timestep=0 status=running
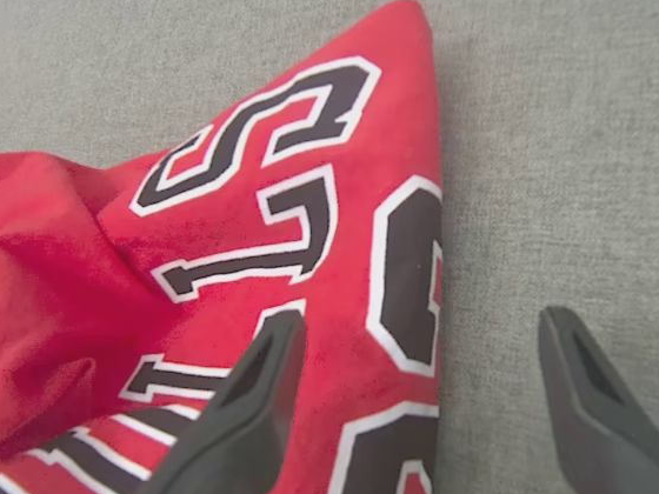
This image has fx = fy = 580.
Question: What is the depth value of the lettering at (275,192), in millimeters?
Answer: 132

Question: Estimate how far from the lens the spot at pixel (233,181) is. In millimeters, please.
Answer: 137

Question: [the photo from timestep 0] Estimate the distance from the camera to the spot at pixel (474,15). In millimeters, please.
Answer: 144

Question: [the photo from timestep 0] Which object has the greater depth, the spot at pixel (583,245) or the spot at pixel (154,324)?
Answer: spot at pixel (154,324)

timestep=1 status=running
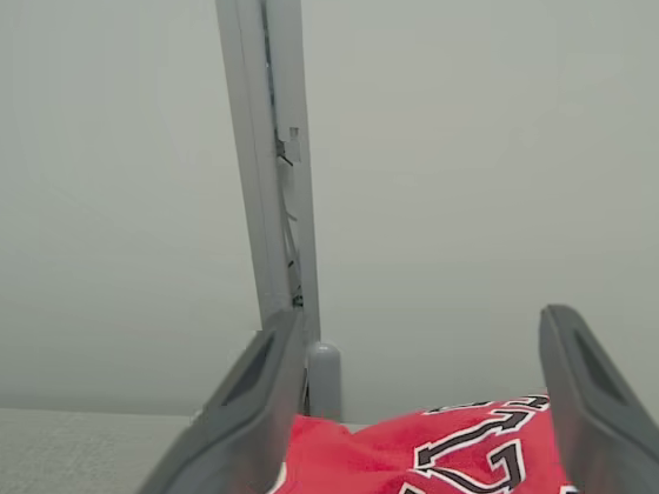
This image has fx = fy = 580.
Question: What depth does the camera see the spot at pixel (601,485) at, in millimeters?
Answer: 75

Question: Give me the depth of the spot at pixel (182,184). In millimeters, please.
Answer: 622

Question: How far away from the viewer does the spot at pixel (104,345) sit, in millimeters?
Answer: 737

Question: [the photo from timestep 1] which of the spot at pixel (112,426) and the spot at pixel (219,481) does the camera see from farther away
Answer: spot at pixel (112,426)

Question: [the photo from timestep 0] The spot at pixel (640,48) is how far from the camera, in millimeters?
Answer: 114

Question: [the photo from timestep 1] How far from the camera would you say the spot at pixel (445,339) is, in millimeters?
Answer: 686

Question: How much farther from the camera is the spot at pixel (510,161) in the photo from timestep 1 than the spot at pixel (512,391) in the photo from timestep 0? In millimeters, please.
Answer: 447

